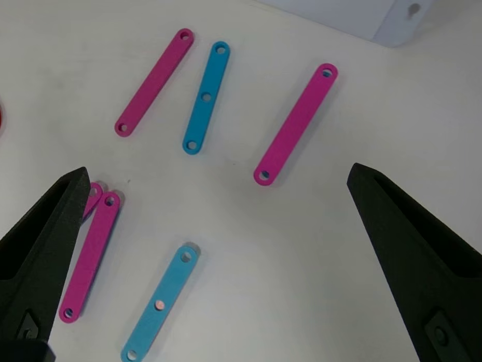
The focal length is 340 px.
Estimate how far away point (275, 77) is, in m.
0.331
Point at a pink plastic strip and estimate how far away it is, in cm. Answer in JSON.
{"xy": [320, 83], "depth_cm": 31.1}
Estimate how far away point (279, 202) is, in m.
0.314
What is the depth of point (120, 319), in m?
0.319
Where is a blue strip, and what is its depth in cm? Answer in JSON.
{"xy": [219, 55], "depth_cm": 33.3}
